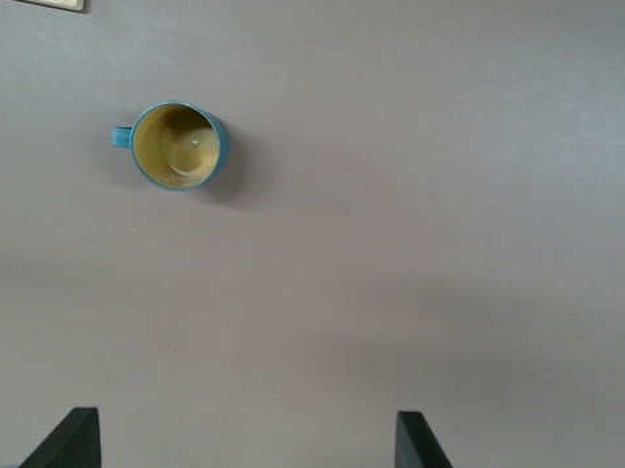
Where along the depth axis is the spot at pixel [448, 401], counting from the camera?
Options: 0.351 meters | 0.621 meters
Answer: 0.621 meters
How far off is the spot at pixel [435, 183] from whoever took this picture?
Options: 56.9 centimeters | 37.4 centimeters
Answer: 56.9 centimeters
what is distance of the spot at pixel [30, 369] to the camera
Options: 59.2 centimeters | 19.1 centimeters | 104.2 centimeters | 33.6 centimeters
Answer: 59.2 centimeters
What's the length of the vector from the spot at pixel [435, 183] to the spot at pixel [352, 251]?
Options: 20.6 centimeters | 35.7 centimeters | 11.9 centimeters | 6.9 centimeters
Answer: 11.9 centimeters
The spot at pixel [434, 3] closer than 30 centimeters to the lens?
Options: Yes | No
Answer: No
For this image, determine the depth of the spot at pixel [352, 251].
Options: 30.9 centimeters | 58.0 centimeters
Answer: 58.0 centimeters
